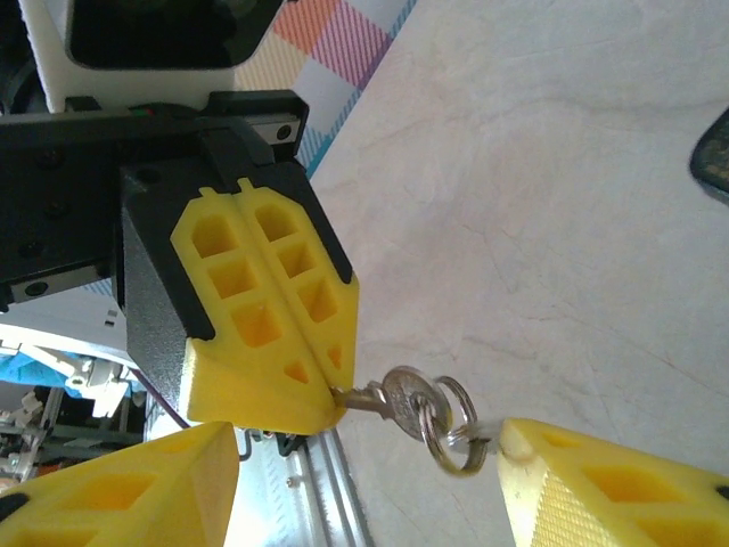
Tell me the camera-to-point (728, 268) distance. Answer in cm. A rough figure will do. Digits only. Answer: 22
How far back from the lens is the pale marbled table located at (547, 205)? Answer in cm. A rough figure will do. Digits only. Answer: 32
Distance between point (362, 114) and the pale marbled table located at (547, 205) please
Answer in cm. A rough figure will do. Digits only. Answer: 36
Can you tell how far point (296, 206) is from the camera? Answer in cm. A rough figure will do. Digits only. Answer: 12
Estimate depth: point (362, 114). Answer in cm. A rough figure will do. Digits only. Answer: 61
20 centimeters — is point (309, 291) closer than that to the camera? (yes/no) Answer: Yes.
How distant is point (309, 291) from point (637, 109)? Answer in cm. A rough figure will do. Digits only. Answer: 28
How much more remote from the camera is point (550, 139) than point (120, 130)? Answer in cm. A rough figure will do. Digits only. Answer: 23
